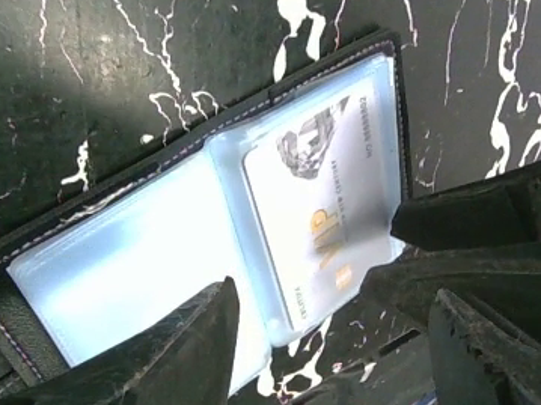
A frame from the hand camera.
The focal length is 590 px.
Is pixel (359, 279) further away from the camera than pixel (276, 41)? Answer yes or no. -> Yes
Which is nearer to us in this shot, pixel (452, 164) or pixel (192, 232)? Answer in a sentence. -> In the comparison between pixel (452, 164) and pixel (192, 232), the closer to the camera is pixel (192, 232).
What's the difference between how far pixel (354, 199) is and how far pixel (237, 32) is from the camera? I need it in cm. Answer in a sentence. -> Pixel (354, 199) is more remote from the camera than pixel (237, 32) by 4.3 cm.
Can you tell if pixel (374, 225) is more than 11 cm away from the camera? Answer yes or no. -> Yes
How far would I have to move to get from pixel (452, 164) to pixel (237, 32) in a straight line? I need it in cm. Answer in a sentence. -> The segment joining pixel (452, 164) and pixel (237, 32) has a length of 14.5 cm.
